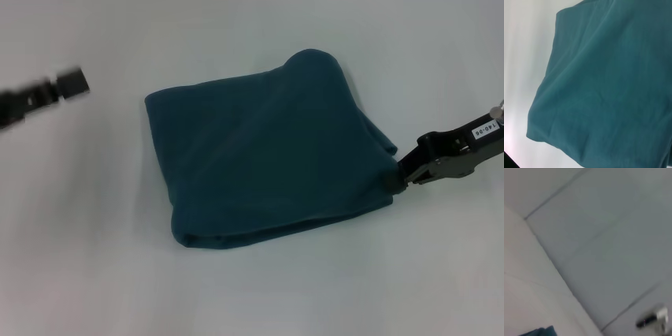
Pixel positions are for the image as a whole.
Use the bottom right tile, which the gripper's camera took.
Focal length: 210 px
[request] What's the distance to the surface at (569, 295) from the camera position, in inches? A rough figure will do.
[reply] 38 in.
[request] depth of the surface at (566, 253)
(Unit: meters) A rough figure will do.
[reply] 1.11 m.
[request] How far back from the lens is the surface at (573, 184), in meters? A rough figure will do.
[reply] 1.23 m.
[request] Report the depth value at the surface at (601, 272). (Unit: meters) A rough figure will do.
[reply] 1.01 m.
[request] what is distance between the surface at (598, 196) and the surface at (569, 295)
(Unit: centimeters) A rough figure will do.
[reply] 55 cm.
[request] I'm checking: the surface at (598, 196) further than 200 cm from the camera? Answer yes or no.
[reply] No.
